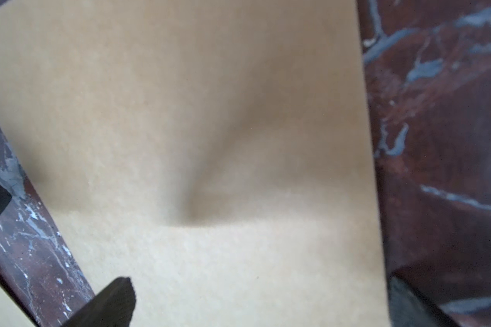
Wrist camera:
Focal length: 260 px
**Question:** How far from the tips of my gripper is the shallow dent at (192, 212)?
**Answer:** About 40 mm.

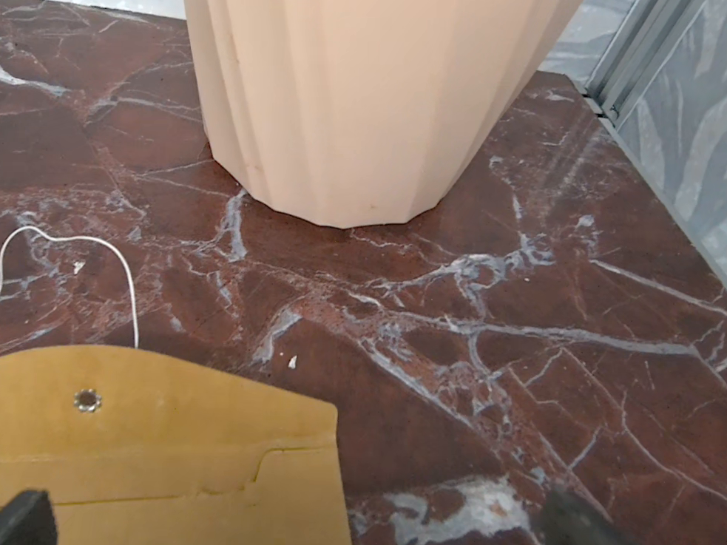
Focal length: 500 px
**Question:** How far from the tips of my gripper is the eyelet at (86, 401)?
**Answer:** About 95 mm.

